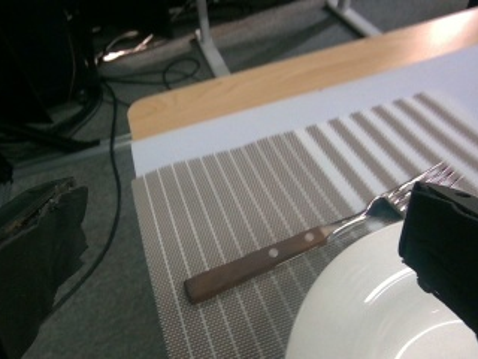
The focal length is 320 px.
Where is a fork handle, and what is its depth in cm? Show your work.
Position in the image: (227, 275)
Edge pixels: (187, 293), (329, 234)
Size in the image = sqrt((329 - 187)^2 + (293 - 234)^2) = 154 px
Real size: about 10.3 cm
Depth = focal length * real size / size in the image = 320 * 10.3 / 154 = 21.4 cm
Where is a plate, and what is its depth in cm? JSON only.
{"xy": [369, 317], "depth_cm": 16.4}
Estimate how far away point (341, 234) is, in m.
0.220
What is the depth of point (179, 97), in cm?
37.8
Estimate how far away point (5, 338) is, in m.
0.057
